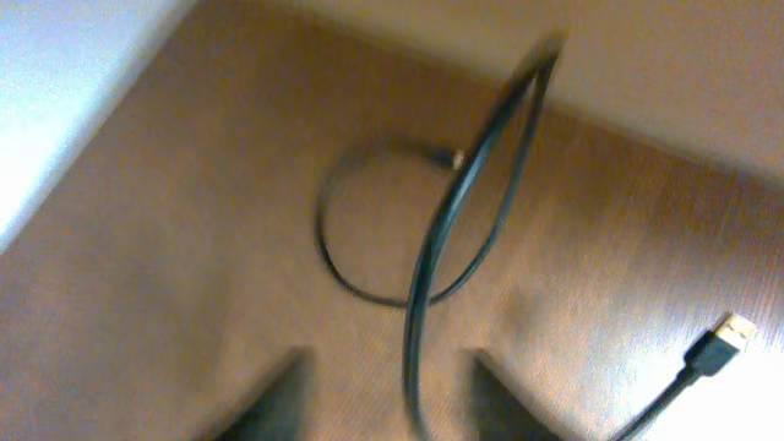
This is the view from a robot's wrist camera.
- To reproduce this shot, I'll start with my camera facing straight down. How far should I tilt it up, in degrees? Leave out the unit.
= 21
